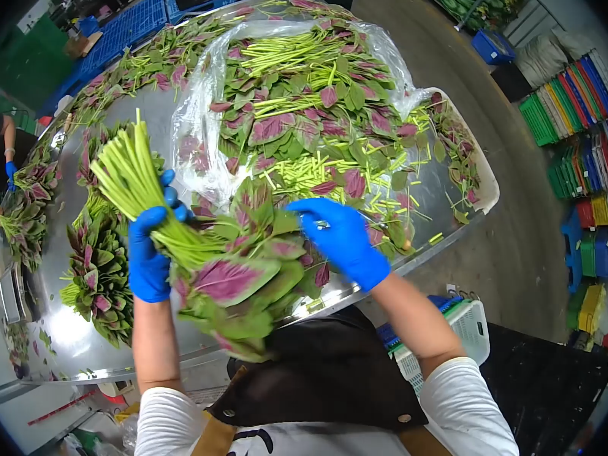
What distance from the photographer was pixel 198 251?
291 millimetres

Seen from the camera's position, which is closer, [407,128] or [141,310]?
[141,310]

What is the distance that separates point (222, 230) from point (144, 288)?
0.495ft

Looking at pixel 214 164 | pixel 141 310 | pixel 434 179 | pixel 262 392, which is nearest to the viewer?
pixel 262 392

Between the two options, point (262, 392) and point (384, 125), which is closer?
point (262, 392)

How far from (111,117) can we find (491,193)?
1.58 metres

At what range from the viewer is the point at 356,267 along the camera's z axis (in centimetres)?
31.6

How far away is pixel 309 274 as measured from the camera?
516mm

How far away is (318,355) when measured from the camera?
0.32m

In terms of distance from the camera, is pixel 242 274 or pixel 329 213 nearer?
pixel 242 274

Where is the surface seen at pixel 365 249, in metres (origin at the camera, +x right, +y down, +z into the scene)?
(0.086, 0.030, 0.320)

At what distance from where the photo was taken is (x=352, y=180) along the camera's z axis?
53.6 centimetres

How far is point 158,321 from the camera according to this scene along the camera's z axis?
27.2 centimetres

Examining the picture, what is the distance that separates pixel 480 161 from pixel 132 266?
1236 mm

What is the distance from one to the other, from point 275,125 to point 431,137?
1.470 feet

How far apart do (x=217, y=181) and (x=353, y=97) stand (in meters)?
0.39

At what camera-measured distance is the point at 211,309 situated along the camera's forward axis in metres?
0.29

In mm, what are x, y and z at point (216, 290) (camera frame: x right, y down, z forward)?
(-117, 84, 290)

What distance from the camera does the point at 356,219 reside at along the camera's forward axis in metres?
0.32

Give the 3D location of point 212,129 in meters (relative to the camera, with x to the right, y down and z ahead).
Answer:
(-0.219, -0.235, 0.499)

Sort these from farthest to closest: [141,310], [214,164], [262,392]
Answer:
[214,164]
[141,310]
[262,392]

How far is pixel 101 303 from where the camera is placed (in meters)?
0.38

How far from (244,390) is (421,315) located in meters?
0.26
